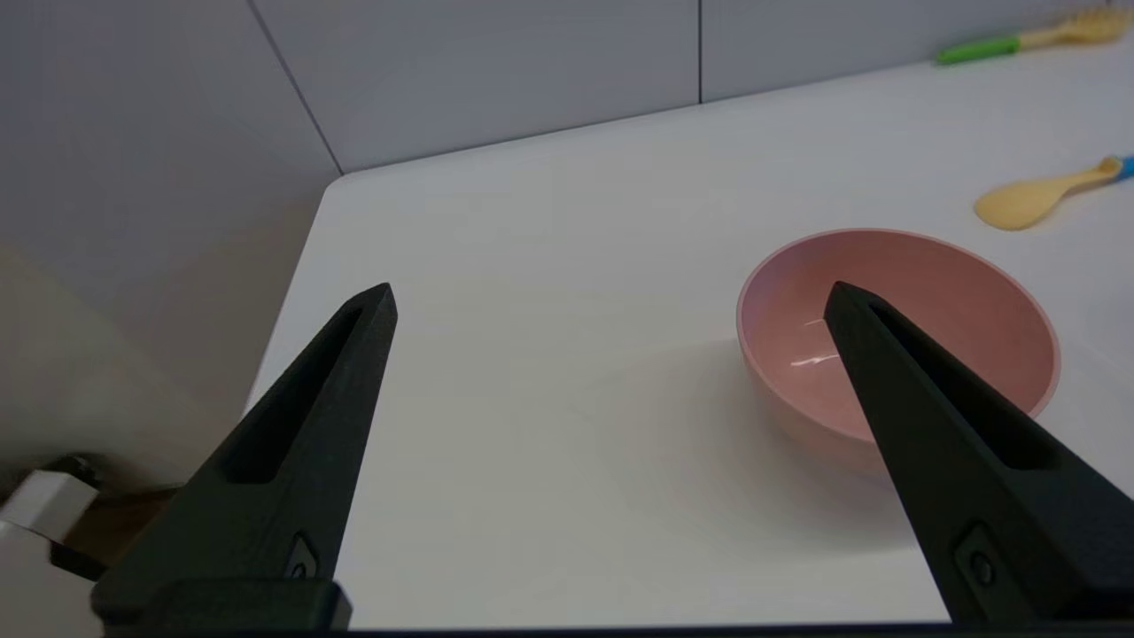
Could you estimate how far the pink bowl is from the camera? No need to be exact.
It's about 320 millimetres away.

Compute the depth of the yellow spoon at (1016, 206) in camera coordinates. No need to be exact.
I'd estimate 427 millimetres.

